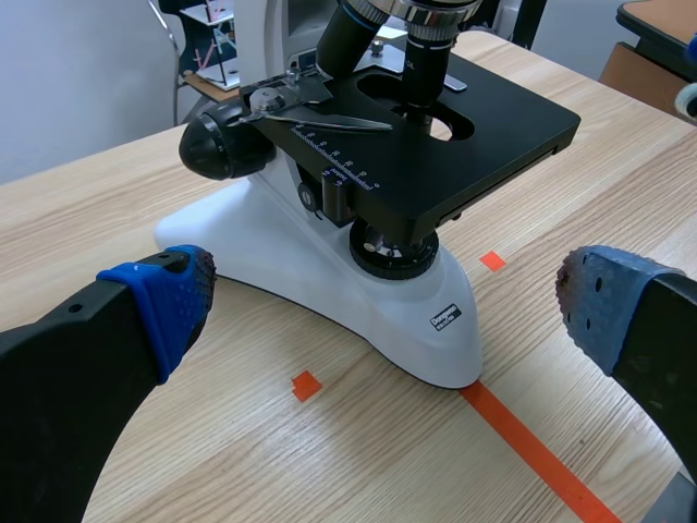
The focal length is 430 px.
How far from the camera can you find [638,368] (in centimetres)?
9.0

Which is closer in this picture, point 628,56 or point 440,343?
point 440,343

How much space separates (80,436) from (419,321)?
0.244 meters

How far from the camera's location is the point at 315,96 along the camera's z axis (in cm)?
24.1

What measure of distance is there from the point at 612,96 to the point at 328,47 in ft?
1.958

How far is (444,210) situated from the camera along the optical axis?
0.642 feet

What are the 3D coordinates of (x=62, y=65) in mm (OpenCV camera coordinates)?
(-757, -532, 1108)

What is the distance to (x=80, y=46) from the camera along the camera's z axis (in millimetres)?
1124

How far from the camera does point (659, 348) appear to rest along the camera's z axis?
0.084 metres

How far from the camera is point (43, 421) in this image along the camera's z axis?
0.216 feet

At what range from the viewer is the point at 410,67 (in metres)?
0.230

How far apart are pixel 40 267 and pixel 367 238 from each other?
318mm

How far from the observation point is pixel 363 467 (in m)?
0.290

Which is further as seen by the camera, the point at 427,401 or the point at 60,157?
the point at 60,157

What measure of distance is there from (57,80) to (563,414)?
1367mm

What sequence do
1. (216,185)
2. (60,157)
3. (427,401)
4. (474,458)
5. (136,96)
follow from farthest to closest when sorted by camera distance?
(136,96), (60,157), (216,185), (427,401), (474,458)

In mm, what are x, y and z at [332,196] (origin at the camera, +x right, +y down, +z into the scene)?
(-9, -35, 207)

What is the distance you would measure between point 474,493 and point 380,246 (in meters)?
0.176

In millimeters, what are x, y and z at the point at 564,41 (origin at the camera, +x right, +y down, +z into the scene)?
(842, -903, 1681)

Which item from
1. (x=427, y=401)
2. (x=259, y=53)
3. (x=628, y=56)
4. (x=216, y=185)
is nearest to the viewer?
(x=259, y=53)

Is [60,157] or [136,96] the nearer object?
[60,157]

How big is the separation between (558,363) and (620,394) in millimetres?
49

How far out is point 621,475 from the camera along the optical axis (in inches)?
11.51
